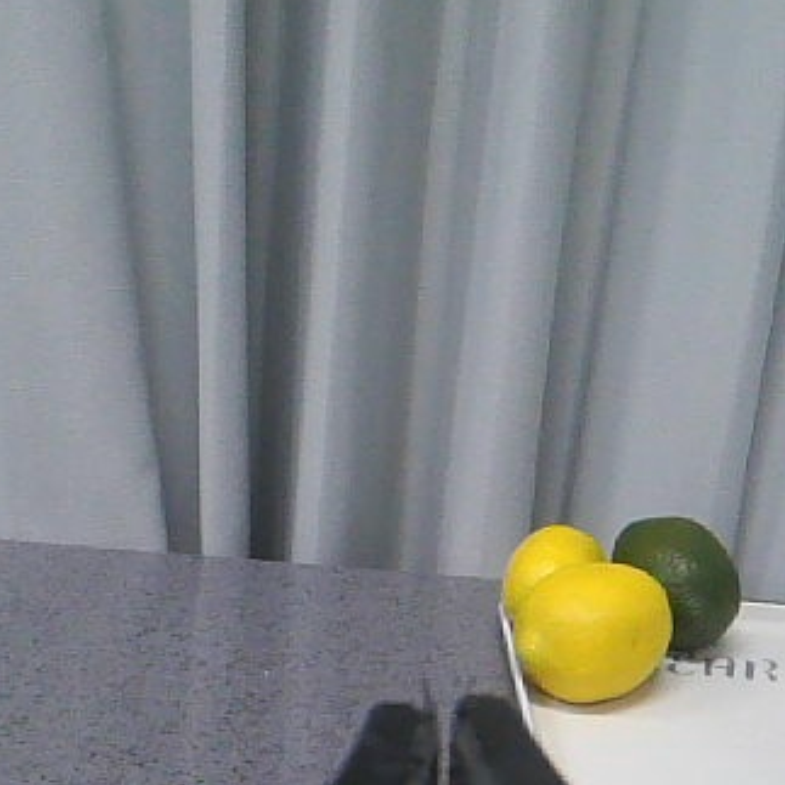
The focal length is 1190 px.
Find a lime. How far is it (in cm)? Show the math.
Location: (676, 552)
Endpoints: (646, 519), (720, 633)
Apparent size = sqrt((720 - 646)^2 + (633 - 519)^2) = 136 px
Physical size: about 7.3 cm
Depth = focal length * physical size / apparent size = 1190 * 7.3 / 136 = 63.9 cm
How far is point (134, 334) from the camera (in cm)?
71.3
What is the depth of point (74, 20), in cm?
65.3
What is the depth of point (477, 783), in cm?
10.0
